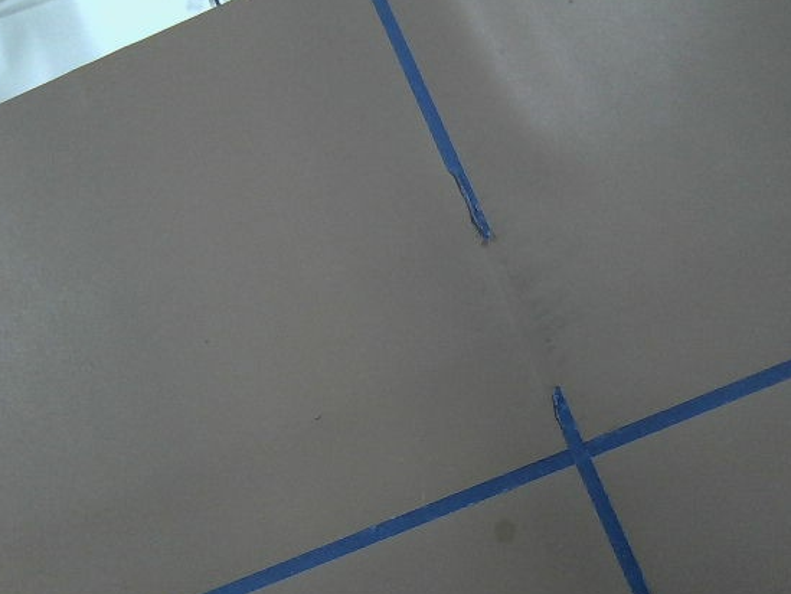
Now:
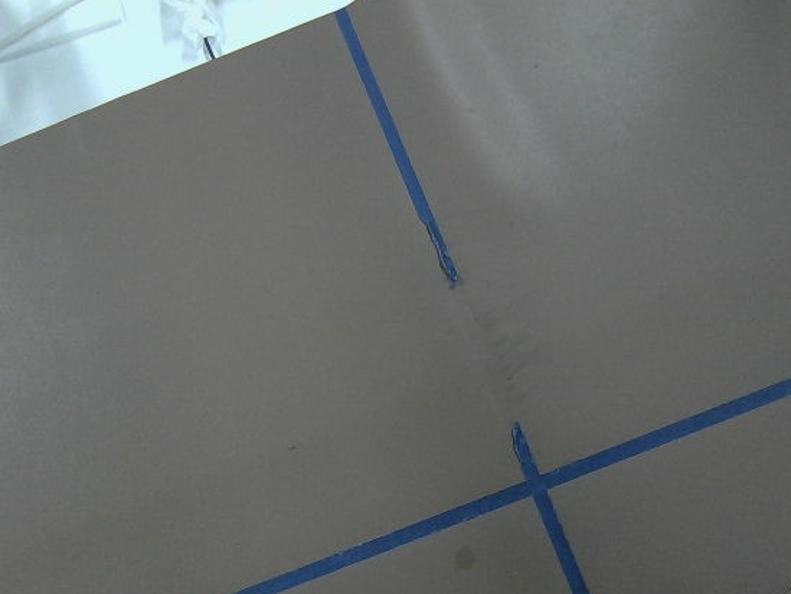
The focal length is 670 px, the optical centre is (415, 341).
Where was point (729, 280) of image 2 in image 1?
[786, 230]
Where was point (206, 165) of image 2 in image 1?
[217, 118]
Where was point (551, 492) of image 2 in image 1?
[595, 460]
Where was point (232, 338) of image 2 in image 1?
[251, 302]
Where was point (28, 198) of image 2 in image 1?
[29, 158]
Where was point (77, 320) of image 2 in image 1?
[86, 287]
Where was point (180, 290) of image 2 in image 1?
[194, 253]
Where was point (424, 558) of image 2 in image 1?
[461, 532]
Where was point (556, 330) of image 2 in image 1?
[598, 288]
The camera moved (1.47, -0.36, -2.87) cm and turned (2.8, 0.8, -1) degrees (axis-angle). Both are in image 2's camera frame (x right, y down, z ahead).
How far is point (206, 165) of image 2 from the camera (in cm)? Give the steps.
Same point in image 1: (217, 118)
Lens distortion: small
With the camera's turn undone = (217, 118) rotated by (-2.8, -0.8, 1) degrees = (213, 150)
Disparity in y = 150 - 165 = -15 px
Pixels from centre = 150 - 341 = -191 px
Depth = (focal length × move down - pixels from centre × move ahead) / disparity = (670 × (-0.36) - (-191) × (-2.87)) / (-15) = (-241.2 - 548.17) / (-15) = -789.37 / (-15) = 52.6 cm
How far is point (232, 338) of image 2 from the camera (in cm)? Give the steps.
Same point in image 1: (251, 302)
Lens distortion: small
With the camera's turn undone = (251, 302) rotated by (-2.8, -0.8, 1) degrees = (242, 332)
Disparity in x = 242 - 232 = 10 px
Pixels from centre = 242 - 415 = -173 px
Depth = (focal length × move right - pixels from centre × move ahead) / disparity = (670 × 1.47 - (-173) × (-2.87)) / 10 = (984.9 - 496.51) / 10 = 488.39 / 10 = 48.8 cm
